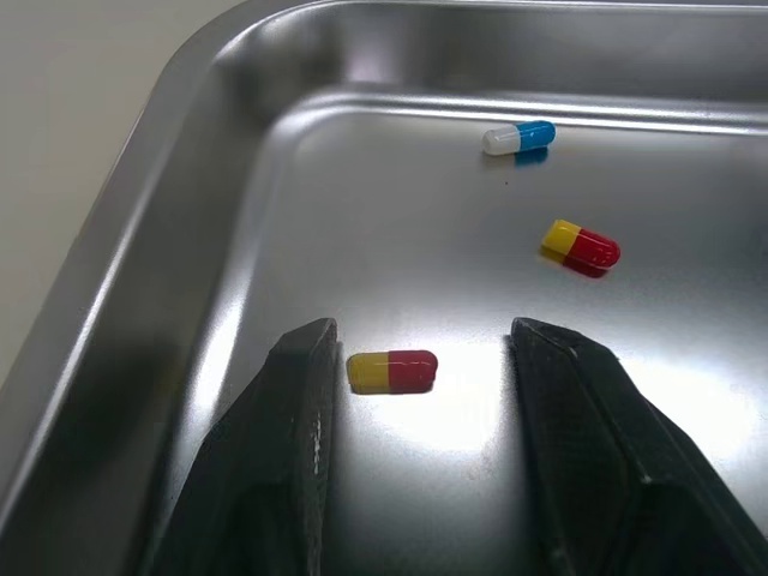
[request] Whats the length of the red-yellow capsule located at <399, 371>
[mm]
[reply] 18
[request] Out of the red-yellow capsule located at <399, 371> and the blue-white capsule located at <523, 137>, which one is the farther away?
[reply] blue-white capsule
[request] Camera distance of the tray (mm)?
[reply] 132
